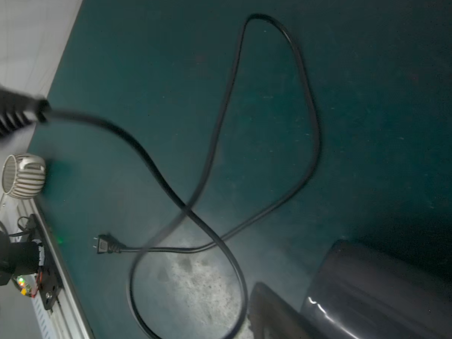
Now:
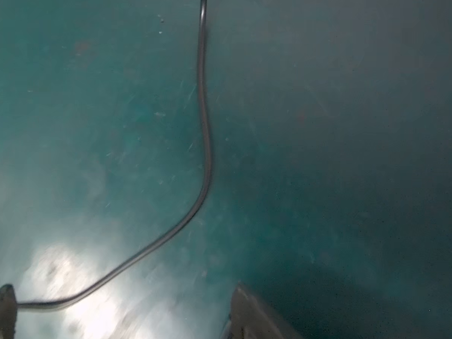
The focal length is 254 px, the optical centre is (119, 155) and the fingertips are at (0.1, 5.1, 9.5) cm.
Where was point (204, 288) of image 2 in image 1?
[315, 232]
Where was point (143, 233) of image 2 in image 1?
[259, 192]
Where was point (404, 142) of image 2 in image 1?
out of view
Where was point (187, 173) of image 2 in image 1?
[295, 141]
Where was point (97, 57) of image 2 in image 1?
[210, 62]
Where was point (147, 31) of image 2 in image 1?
[244, 35]
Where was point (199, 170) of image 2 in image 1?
[306, 137]
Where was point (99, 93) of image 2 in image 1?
[214, 88]
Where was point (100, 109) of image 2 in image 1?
[216, 101]
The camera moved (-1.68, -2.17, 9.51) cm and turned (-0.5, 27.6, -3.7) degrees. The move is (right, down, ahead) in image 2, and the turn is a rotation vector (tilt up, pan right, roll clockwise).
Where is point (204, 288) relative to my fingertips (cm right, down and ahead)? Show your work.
Match in image 1: (315, 232)
Lens distortion: small
Corrected for the turn = (315, 232) rotated by (0.5, -27.6, 3.7) degrees = (160, 222)
Disparity in y = 222 - 288 = -66 px
Pixels from centre = 222 - 155 = 67 px
Depth = (focal length * move down - pixels from centre * move ahead) / disparity = (254 * (-2.17) - 67 * 9.51) / (-66) = (-551.18 - 637.17) / (-66) = -1188.35 / (-66) = 18.0 cm
Right of the camera ~ 6.0 cm
Down from the camera ~ 8.8 cm
From the fingertips = (right, down, depth) - fingertips = (6.0, 8.8, 18.0) - (0.1, 5.1, 9.5) = (5.9, 3.7, 8.5) cm
Is that point where the fingertips would close? no
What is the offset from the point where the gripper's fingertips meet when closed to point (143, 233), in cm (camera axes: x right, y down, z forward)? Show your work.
Match in image 1: (259, 192)
Lens distortion: small
Corrected for the turn = (259, 192) rotated by (0.5, -27.6, 3.7) degrees = (122, 189)
Disparity in y = 189 - 233 = -44 px
Pixels from centre = 189 - 155 = 34 px
Depth = (focal length * move down - pixels from centre * move ahead) / disparity = (254 * (-2.17) - 34 * 9.51) / (-44) = (-551.18 - 323.34) / (-44) = -874.52 / (-44) = 19.9 cm
Right of the camera ~ 1.8 cm
Down from the camera ~ 5.7 cm
From the fingertips = (right, down, depth) - fingertips = (1.8, 5.7, 19.9) - (0.1, 5.1, 9.5) = (1.7, 0.6, 10.4) cm
Is that point where the fingertips would close? no
